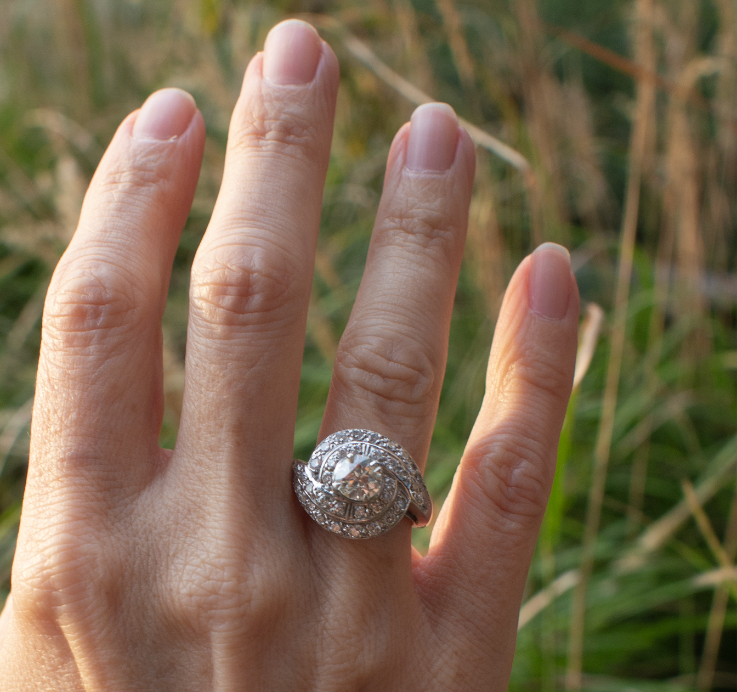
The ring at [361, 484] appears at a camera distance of 15.1 cm.
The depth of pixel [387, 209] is 17.5 cm.
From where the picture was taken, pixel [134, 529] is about 15.6 cm away.
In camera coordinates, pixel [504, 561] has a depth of 16.5 cm.
